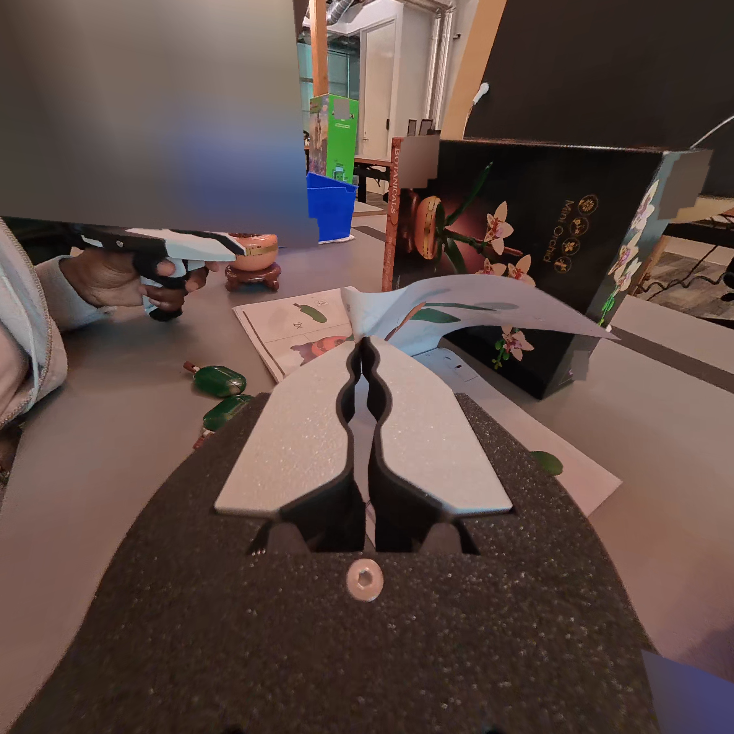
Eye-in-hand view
Q: The booklet at 294,333 — depth? Roughly is fine. Don't use digits.
A: Thirty-six centimetres.
Q: distance camera the blue bin at 329,210
Roughly is fine. Don't use digits.
A: Sixty-three centimetres.
Q: Checking: how far is the spot at 528,476 from my camera right now? Roughly is fine. Don't use digits.
A: Seven centimetres.
